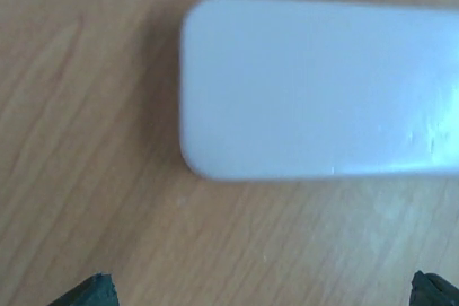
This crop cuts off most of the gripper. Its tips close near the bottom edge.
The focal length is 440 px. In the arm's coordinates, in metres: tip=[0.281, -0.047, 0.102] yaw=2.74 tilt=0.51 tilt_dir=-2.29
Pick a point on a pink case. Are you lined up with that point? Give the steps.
Pink case: at (300, 88)
Where the gripper would land: (226, 234)
Error right in the image ≈ 0.026 m
Error up in the image ≈ 0.058 m
Image right, in the arm's axes = (cos(yaw), sin(yaw)) = (cos(2.74), sin(2.74)) = (-0.920, 0.391)
Image up, in the arm's axes = (-sin(yaw), cos(yaw)) = (-0.391, -0.920)
Move = error right × image right + error up × image up = 0.026 × (-0.920, 0.391) + 0.058 × (-0.391, -0.920) = (-0.047, -0.043) m
Target = tip + move = (0.281, -0.047) + (-0.047, -0.043) = (0.234, -0.090) m
Distance to move = √((-0.047)² + (-0.043)²) = 0.064 m
Lined up (within 0.02 m)? 0.064 ≥ 0.02, so no
